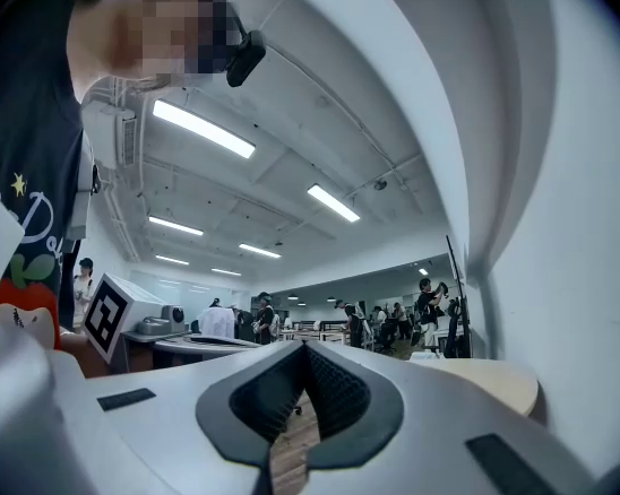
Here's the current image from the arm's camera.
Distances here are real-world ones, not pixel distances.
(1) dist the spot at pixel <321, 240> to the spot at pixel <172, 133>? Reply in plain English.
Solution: The spot at pixel <321, 240> and the spot at pixel <172, 133> are 4.46 meters apart.
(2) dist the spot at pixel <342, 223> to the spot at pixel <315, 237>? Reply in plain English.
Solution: The spot at pixel <342, 223> and the spot at pixel <315, 237> are 1.20 meters apart.
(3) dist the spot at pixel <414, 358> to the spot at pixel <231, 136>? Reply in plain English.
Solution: The spot at pixel <414, 358> and the spot at pixel <231, 136> are 3.04 meters apart.
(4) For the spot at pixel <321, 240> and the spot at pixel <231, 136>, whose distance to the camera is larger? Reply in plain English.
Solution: As for the spot at pixel <321, 240> and the spot at pixel <231, 136>, the farther away is the spot at pixel <321, 240>.
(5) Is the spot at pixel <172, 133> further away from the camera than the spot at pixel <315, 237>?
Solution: No.
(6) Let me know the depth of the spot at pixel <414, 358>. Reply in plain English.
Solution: The camera sees the spot at pixel <414, 358> at a depth of 1.39 meters.
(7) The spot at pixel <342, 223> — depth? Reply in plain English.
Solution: The camera is separated from the spot at pixel <342, 223> by 4.27 meters.
